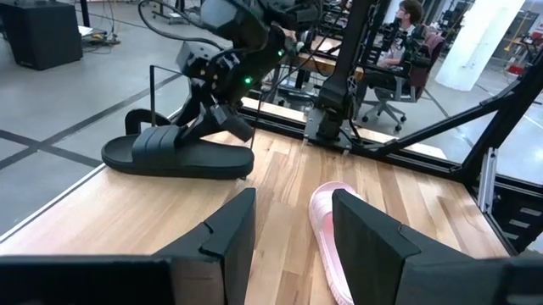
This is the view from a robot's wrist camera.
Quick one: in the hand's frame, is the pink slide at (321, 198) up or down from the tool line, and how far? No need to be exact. 0.19 metres down
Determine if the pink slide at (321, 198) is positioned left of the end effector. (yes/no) no
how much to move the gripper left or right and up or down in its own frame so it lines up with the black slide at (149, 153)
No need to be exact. 0.21 metres to the left / 0.09 metres down
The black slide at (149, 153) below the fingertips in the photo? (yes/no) no
